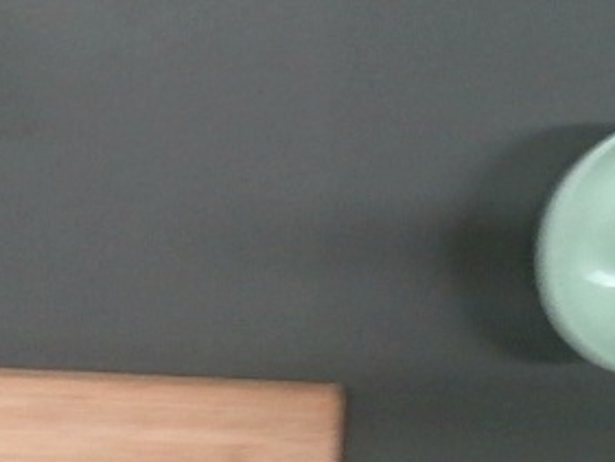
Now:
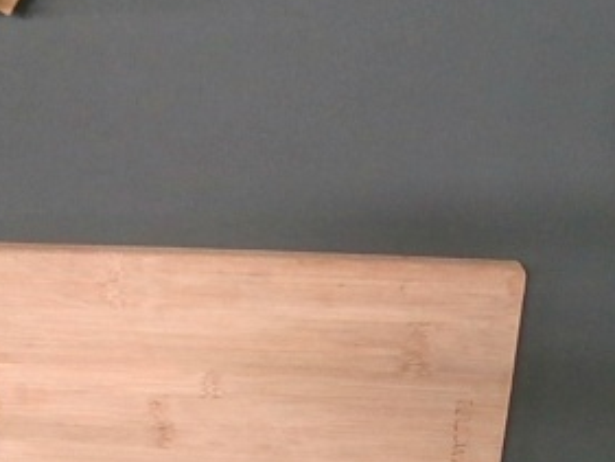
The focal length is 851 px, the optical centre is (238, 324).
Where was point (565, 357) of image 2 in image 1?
out of view
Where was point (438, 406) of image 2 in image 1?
out of view
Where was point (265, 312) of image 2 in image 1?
[86, 433]
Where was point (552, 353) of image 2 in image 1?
out of view
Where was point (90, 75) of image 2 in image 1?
out of view
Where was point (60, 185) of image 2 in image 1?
out of view
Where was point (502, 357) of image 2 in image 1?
out of view
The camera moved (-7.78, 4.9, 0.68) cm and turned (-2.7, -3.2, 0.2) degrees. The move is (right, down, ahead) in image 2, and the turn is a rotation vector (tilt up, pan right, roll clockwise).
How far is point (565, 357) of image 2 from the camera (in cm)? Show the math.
Same point in image 1: out of view, so can't triangulate
Depth: about 51.2 cm
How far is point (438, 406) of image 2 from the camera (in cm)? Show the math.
Same point in image 1: out of view, so can't triangulate
Depth: about 51.7 cm
